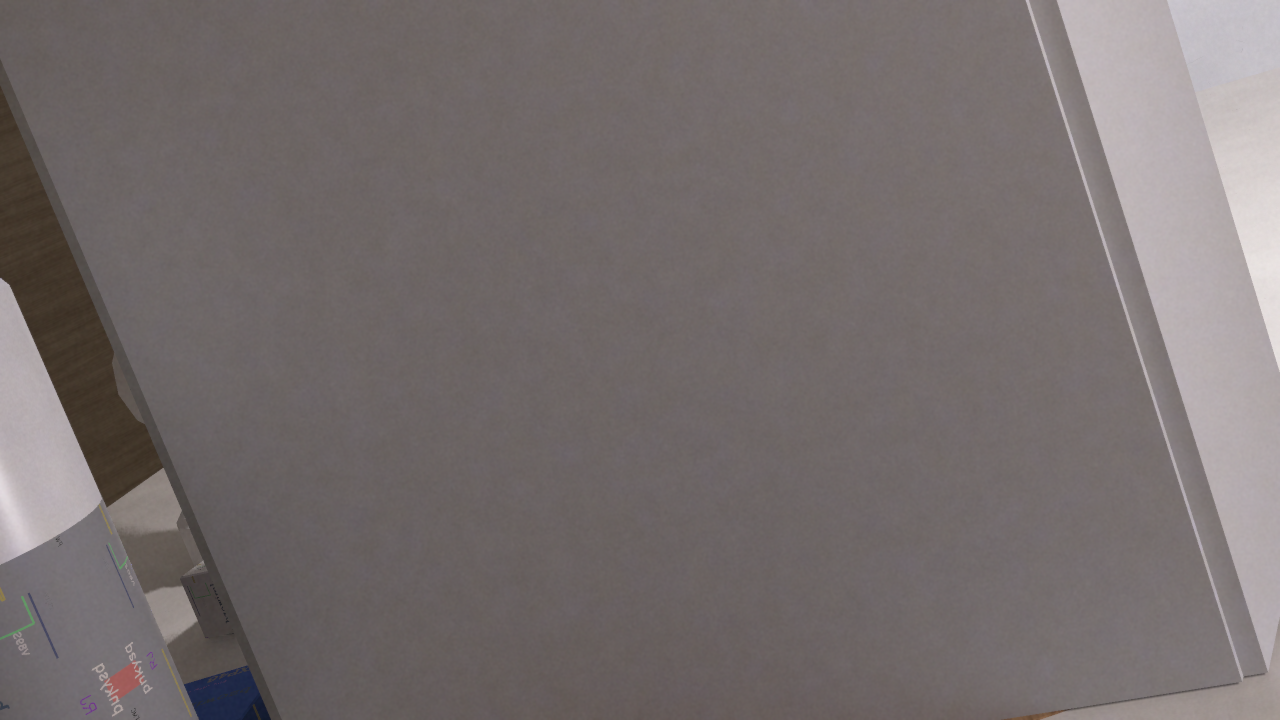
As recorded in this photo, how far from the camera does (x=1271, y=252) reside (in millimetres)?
1080

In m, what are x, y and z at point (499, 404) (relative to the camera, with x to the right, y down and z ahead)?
(-0.047, 0.015, 0.696)

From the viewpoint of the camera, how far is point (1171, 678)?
64.2 centimetres

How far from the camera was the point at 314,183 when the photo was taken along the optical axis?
2.275 ft

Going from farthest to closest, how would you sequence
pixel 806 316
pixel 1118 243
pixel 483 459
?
pixel 483 459
pixel 806 316
pixel 1118 243

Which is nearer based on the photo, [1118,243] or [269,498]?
[1118,243]

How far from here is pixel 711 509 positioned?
680mm

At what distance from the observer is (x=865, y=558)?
66.6 cm

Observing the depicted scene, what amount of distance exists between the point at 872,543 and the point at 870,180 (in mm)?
118

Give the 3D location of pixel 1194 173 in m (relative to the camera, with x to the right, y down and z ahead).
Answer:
(0.187, -0.063, 0.710)

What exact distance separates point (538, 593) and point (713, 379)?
0.350 feet

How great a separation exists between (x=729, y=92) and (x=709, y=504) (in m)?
0.14

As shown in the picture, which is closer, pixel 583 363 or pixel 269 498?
pixel 583 363

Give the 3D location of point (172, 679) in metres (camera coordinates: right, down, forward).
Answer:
(-0.159, 0.109, 0.713)

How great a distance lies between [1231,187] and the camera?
4.090 ft

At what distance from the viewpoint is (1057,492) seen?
0.64 metres

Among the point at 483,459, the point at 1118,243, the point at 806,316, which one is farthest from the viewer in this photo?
the point at 483,459

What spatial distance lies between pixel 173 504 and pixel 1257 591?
3.159 ft

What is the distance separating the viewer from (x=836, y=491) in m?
0.66

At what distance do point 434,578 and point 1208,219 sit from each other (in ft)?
0.96

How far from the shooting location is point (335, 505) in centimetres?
73.4
